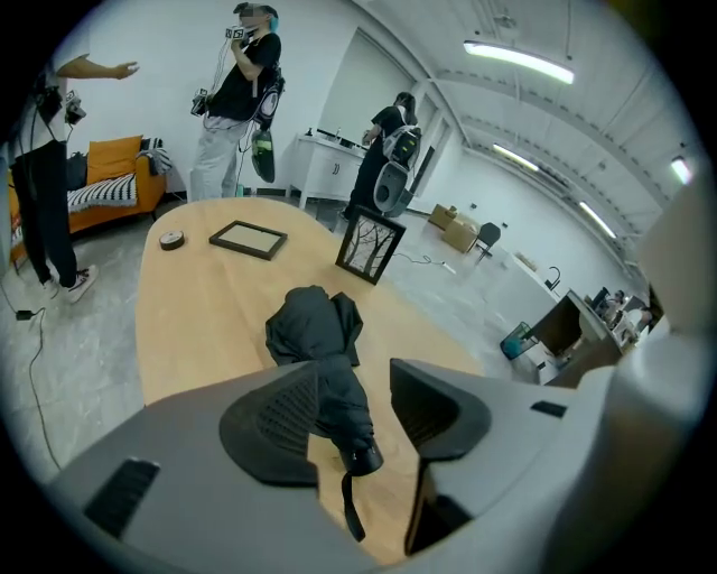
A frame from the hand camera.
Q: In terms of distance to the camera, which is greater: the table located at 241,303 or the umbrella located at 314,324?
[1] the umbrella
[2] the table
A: [2] the table
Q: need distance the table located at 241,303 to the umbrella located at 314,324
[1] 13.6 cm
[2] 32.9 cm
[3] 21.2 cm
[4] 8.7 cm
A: [1] 13.6 cm
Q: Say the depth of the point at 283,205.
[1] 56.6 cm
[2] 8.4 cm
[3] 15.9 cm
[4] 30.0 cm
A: [1] 56.6 cm
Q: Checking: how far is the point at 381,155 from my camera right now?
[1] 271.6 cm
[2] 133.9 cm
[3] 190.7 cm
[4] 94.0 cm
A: [2] 133.9 cm
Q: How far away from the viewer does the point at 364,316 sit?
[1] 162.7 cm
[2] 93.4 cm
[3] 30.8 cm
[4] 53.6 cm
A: [3] 30.8 cm
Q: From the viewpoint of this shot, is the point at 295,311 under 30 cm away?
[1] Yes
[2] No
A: [1] Yes
